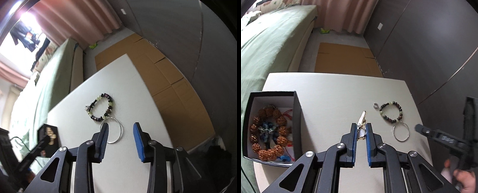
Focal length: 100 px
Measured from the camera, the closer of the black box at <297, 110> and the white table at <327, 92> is the black box.
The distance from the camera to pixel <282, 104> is 15 centimetres.
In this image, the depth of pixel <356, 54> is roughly 110 centimetres.
